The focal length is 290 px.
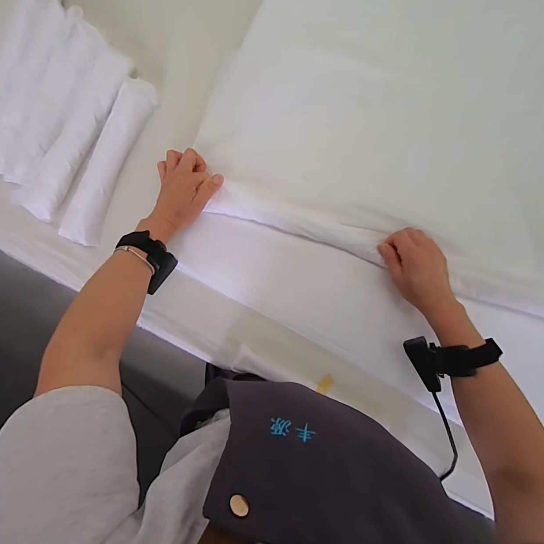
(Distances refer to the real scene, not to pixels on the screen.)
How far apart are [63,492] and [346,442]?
0.21 m

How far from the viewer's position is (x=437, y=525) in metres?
0.21

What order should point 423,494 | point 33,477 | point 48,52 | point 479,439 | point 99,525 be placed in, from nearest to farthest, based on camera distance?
1. point 99,525
2. point 33,477
3. point 423,494
4. point 479,439
5. point 48,52

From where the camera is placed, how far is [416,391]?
17.82 inches

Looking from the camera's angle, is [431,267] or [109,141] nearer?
[431,267]

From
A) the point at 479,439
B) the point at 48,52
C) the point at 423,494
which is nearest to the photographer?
the point at 423,494

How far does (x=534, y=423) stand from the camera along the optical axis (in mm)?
312

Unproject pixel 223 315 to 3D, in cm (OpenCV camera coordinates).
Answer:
(-8.1, 7.2, 47.3)

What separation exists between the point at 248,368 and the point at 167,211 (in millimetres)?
268

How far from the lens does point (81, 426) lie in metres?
0.20

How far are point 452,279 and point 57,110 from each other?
64.1cm

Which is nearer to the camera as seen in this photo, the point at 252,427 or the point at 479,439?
the point at 252,427

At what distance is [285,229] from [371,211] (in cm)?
13.1

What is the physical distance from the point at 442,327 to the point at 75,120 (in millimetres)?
607

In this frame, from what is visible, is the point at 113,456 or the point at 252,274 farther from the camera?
the point at 252,274

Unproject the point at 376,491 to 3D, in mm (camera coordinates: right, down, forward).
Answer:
(80, 167, 219)

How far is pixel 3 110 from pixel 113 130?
0.18 metres

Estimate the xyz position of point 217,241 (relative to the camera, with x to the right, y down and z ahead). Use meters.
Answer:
(-0.087, -0.049, 0.456)

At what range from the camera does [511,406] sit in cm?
31.8

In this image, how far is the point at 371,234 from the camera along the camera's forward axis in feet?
1.41

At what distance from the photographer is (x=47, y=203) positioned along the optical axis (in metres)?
0.46

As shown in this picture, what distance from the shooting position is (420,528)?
20.5 cm

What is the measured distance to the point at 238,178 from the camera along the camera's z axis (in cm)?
44.4
